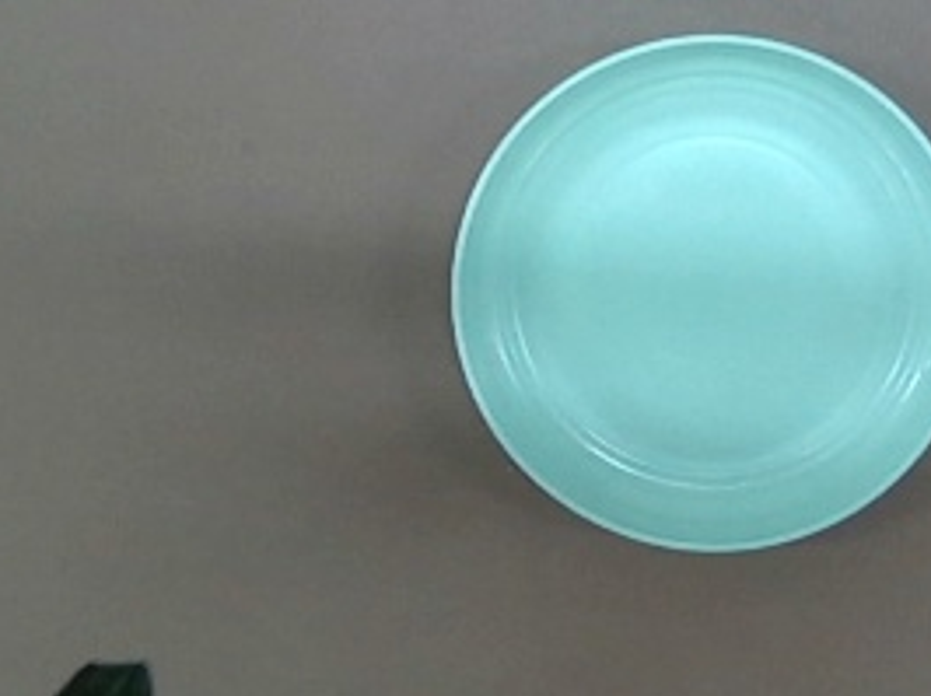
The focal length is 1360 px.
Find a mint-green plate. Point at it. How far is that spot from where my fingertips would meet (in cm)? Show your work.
Where the fingertips would meet: pixel (559, 692), depth: about 16.4 cm
Mint-green plate: pixel (715, 253), depth: about 53.0 cm
Ahead = object depth - fingertip depth = 53.0 - 16.4 = 36.6 cm
Right of the fingertips: about 3.8 cm
Down from the fingertips: about -3.3 cm
Straight-line distance = sqrt(ahead^2 + right^2 + down^2) = sqrt(36.6^2 + 3.8^2 + (-3.3)^2) = 36.9 cm
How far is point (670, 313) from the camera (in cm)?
53.3
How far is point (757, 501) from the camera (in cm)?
52.9
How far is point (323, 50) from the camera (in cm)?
53.0
